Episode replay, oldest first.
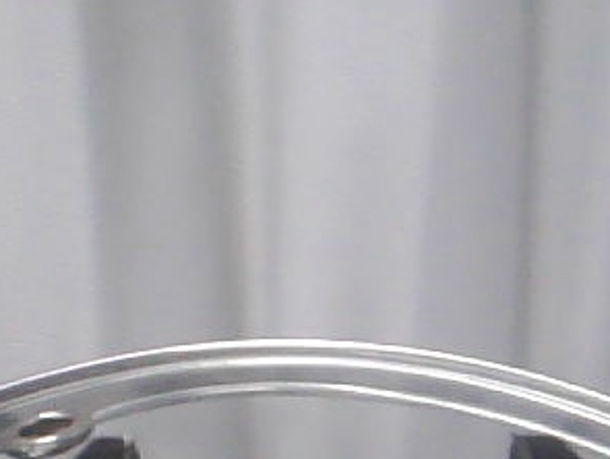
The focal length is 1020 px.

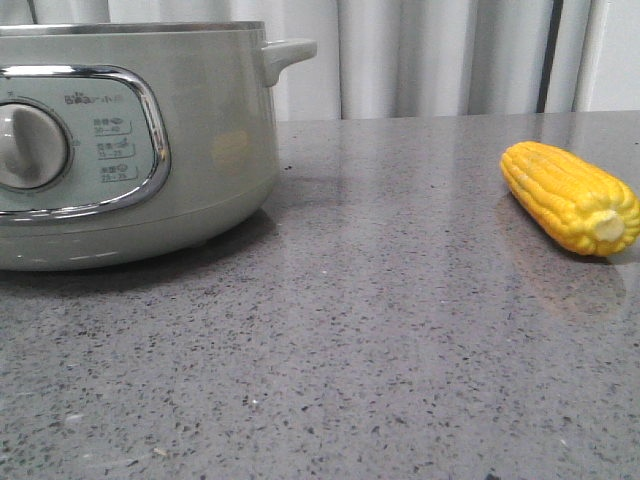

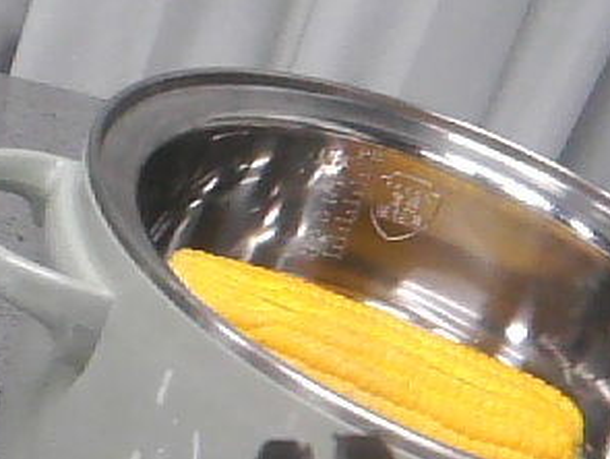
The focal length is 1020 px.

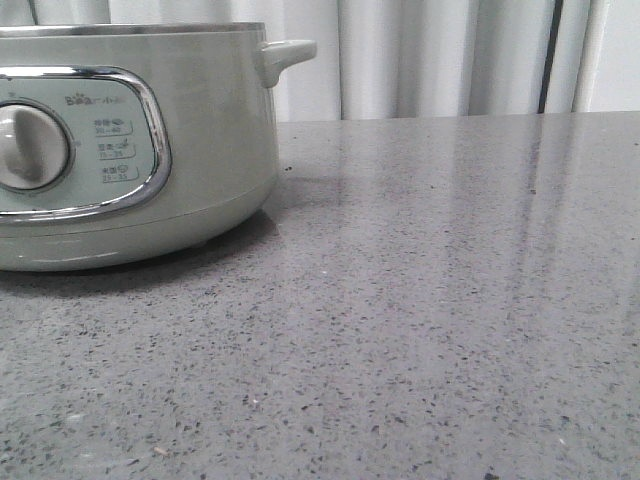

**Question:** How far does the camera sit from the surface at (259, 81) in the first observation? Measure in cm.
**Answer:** 51.8 cm

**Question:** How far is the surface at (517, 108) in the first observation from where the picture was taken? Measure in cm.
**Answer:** 53.4 cm

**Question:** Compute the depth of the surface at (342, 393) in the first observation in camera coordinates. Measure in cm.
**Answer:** 25.4 cm

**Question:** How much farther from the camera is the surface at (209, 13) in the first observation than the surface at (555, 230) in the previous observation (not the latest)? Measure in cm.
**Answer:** 8.5 cm

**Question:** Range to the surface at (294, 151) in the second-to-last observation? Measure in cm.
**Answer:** 41.1 cm

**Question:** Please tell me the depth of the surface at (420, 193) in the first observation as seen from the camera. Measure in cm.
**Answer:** 51.8 cm

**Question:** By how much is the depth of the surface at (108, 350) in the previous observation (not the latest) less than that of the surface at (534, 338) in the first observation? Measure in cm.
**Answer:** 35.6 cm

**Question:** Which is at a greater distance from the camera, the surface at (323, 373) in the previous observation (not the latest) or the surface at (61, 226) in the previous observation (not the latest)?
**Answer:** the surface at (323, 373) in the previous observation (not the latest)

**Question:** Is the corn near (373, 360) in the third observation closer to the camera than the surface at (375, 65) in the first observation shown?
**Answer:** yes

